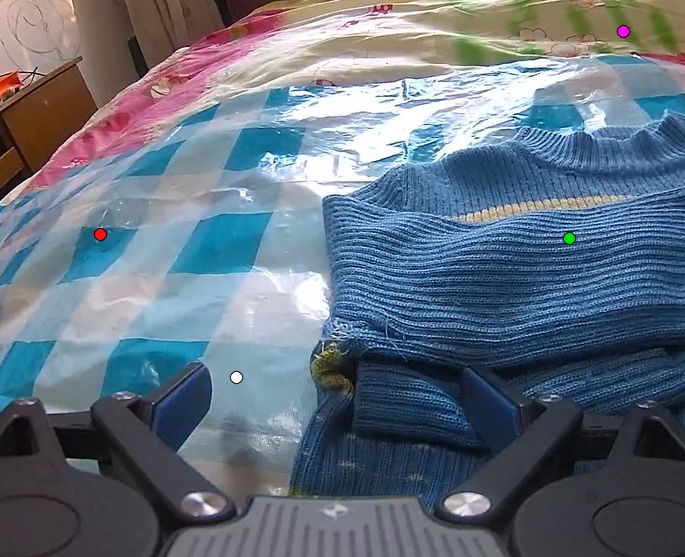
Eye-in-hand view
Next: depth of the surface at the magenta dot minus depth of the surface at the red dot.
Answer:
The surface at the magenta dot is farther by 7.9 cm.
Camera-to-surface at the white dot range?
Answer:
Roughly 18.2 cm from the viewpoint.
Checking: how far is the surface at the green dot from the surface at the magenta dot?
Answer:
That's roughly 41.8 cm.
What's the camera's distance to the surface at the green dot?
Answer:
17.0 cm or so.
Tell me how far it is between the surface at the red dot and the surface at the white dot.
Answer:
About 20.5 cm.
